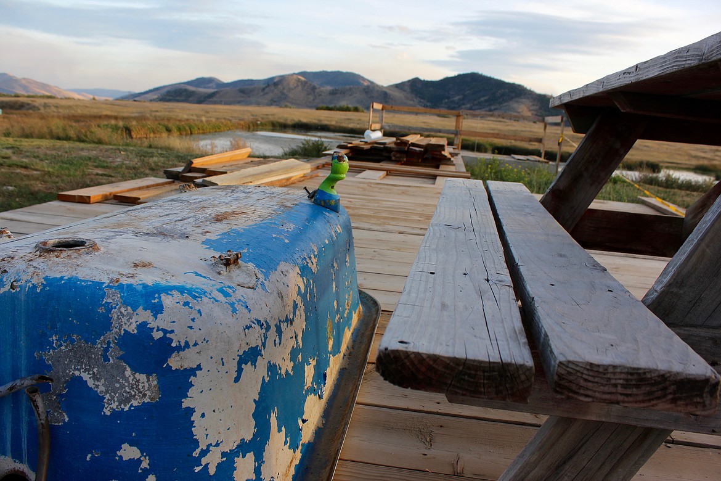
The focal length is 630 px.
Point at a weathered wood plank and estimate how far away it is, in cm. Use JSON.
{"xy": [458, 308], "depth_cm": 103.0}
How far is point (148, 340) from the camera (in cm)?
100.7
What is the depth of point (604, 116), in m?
1.48
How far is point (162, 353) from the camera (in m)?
1.01
